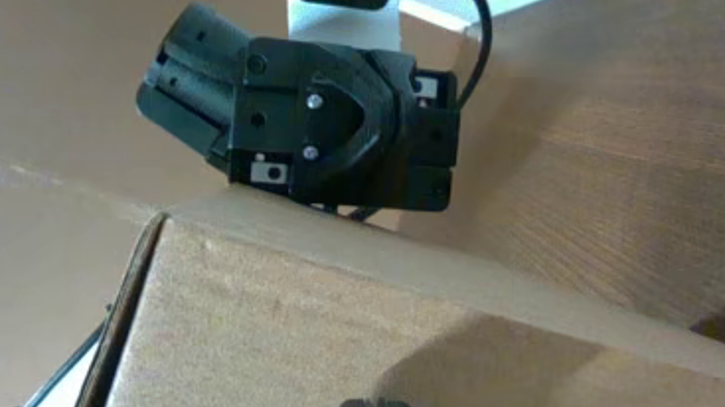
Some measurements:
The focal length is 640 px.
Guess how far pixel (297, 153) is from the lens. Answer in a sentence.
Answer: Pixel (297, 153) appears at a camera distance of 26.7 cm.
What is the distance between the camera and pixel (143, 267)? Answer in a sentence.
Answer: As far as I can tell, pixel (143, 267) is 10.1 cm from the camera.
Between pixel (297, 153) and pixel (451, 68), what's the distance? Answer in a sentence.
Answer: From pixel (297, 153) to pixel (451, 68) it is 74.5 cm.
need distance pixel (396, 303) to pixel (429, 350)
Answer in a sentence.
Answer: Going straight from pixel (396, 303) to pixel (429, 350) covers 1.0 cm.
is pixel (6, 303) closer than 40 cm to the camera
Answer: no
